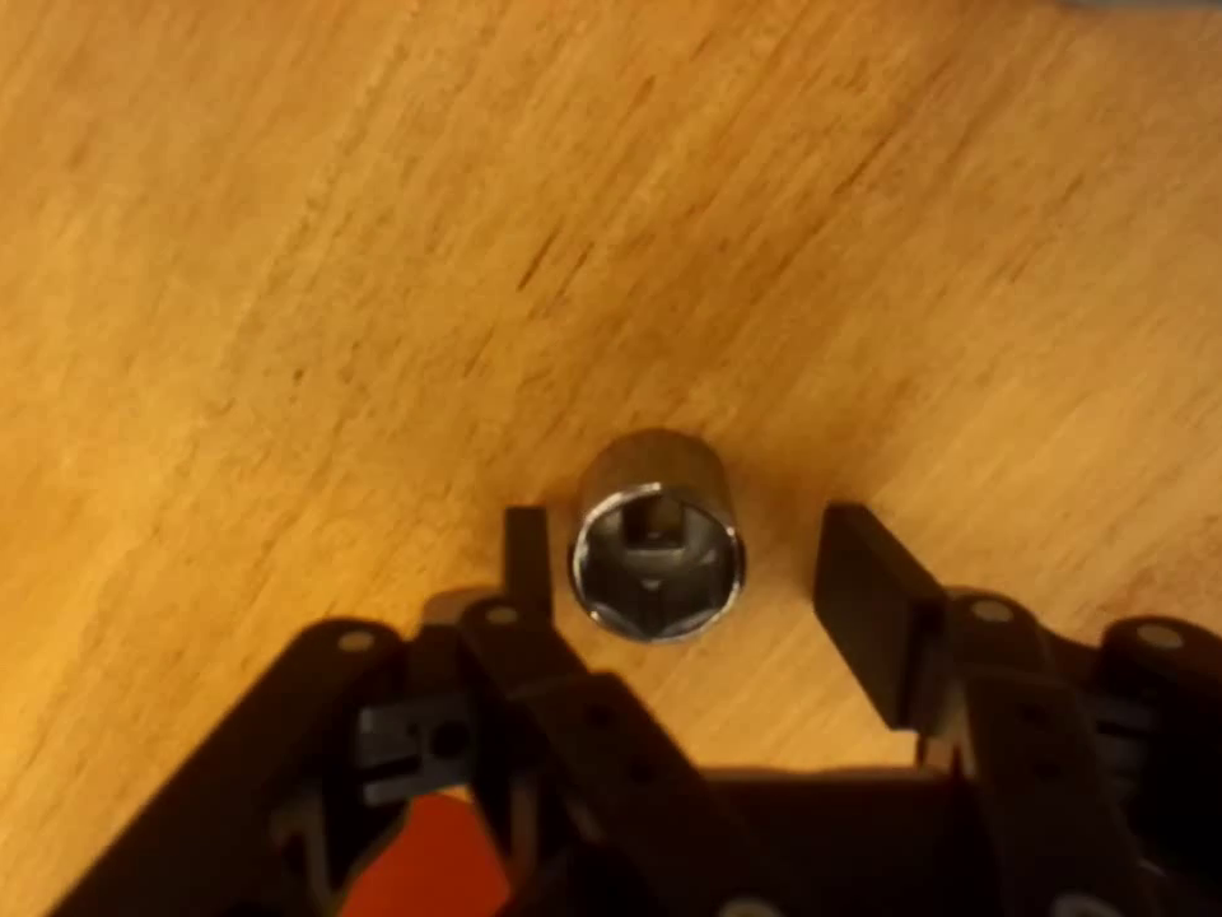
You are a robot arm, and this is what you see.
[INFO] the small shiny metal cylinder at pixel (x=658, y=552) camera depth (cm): 15.7
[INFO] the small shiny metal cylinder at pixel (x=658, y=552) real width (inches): 1.0
